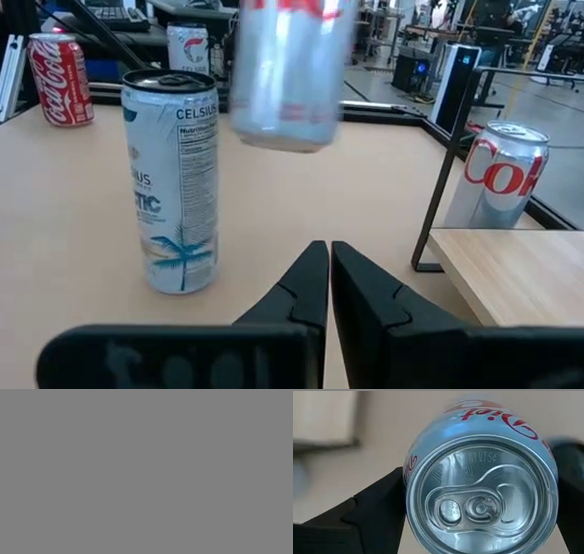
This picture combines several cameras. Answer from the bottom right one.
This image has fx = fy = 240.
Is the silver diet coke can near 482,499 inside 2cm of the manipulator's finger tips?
no
